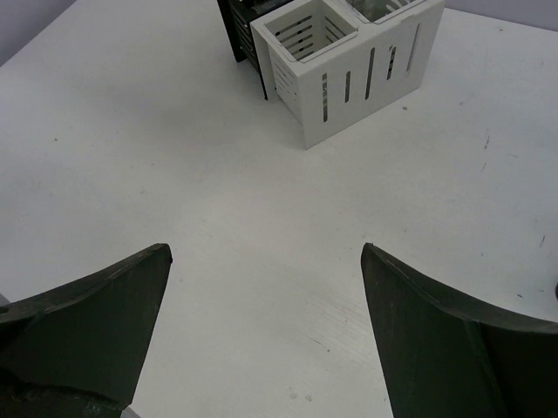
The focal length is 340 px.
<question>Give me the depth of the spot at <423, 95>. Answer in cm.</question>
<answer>47.0 centimeters.</answer>
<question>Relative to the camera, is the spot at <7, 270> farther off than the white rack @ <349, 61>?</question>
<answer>Yes.</answer>
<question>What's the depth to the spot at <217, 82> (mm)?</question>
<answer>539 millimeters.</answer>
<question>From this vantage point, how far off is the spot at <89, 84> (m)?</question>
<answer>0.583 meters.</answer>
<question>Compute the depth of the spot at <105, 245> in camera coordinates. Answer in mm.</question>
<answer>439 millimeters.</answer>
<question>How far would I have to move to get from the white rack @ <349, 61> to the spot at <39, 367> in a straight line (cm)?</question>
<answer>37.7 centimeters.</answer>
